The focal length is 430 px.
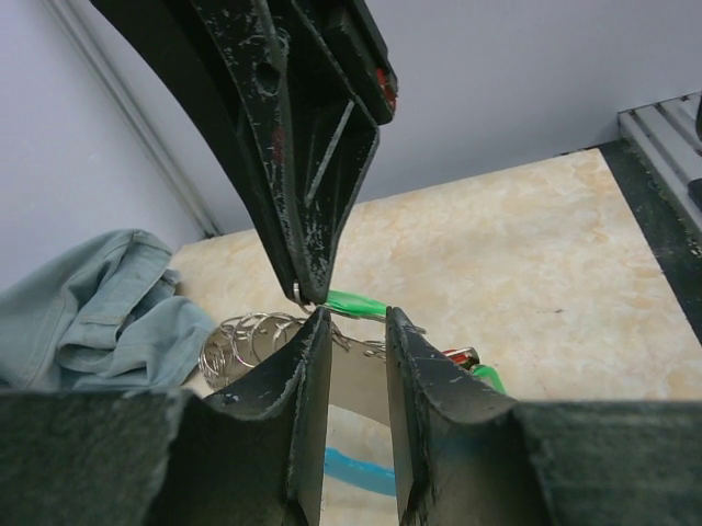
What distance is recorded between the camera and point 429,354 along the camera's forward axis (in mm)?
101

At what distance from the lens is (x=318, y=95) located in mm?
163

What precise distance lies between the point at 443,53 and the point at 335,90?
49.7 cm

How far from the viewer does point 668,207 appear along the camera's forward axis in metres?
0.436

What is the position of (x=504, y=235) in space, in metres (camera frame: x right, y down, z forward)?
(0.164, -0.032, 0.476)

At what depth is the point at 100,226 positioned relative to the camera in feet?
2.165

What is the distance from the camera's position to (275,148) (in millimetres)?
139

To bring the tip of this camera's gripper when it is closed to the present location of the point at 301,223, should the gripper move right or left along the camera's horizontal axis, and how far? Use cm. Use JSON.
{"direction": "left", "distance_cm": 2.0}

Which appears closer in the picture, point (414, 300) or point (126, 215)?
point (414, 300)

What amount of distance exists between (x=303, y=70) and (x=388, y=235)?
0.421 meters

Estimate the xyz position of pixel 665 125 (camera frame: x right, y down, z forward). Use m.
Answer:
(0.380, -0.170, 0.521)

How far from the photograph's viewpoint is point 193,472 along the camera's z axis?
0.035 meters

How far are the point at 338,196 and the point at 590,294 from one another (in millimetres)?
290

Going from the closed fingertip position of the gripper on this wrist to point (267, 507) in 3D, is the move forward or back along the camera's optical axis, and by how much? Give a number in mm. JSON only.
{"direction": "back", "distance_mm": 91}

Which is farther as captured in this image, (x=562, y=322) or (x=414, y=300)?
(x=414, y=300)

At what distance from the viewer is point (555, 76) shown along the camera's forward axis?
22.59 inches

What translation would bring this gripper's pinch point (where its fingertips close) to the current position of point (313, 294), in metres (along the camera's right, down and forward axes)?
(-0.017, -0.008, 0.008)

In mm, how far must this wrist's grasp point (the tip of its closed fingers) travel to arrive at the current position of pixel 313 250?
31

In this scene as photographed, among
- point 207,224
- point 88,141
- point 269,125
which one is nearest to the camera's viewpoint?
point 269,125

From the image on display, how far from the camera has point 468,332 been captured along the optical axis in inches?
15.10

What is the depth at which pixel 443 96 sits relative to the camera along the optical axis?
2.031 feet

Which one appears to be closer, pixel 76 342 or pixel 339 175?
pixel 339 175

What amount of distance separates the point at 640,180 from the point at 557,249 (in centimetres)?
15.9

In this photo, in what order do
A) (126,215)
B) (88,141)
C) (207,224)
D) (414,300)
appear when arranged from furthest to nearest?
(207,224)
(126,215)
(88,141)
(414,300)

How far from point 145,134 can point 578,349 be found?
29.11 inches

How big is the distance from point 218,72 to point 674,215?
1.521 ft

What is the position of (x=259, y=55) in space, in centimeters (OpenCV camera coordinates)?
(-2.9, -6.1, 12.5)
